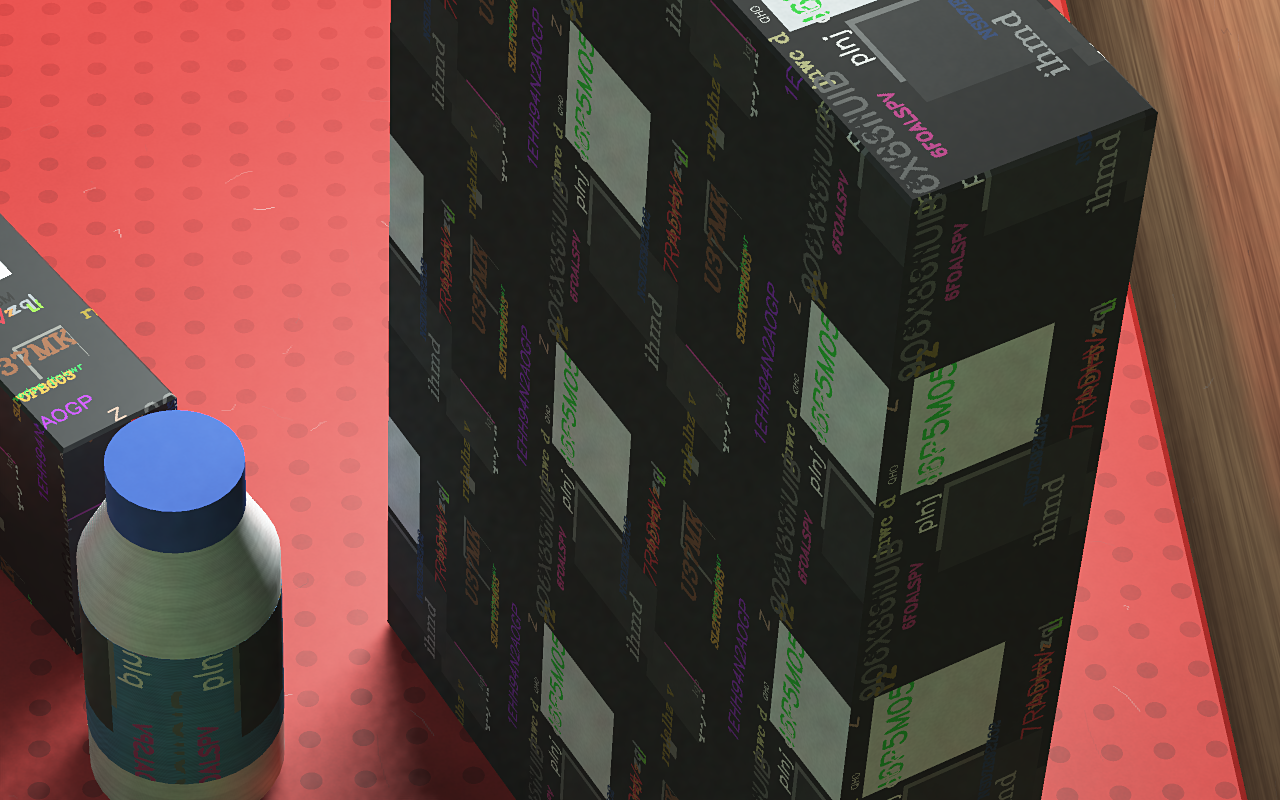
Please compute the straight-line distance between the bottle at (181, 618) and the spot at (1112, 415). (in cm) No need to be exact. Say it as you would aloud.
twenty-seven centimetres
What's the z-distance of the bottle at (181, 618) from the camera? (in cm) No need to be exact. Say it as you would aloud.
ninety-five centimetres
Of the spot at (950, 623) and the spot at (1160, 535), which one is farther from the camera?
the spot at (1160, 535)
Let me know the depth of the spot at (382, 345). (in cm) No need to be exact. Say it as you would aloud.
one hundred eleven centimetres
